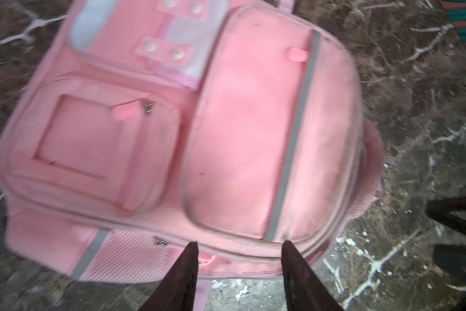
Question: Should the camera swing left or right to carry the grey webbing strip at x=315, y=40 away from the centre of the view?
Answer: left

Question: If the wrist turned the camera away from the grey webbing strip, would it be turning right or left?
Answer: left

